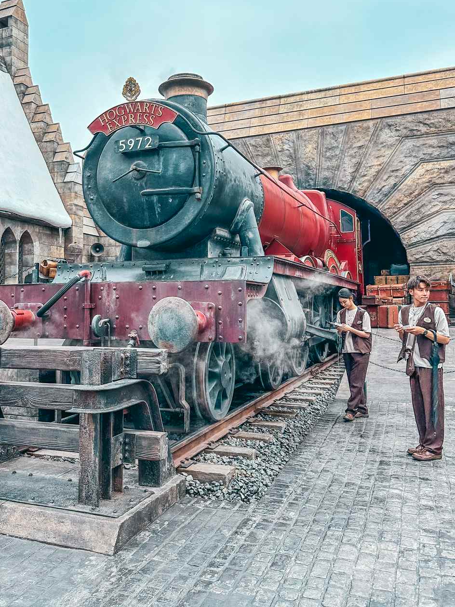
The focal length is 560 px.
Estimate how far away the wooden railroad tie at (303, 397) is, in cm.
585.5
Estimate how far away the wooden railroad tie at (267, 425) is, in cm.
461.7
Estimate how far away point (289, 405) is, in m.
5.387
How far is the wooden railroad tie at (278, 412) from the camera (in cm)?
512.9
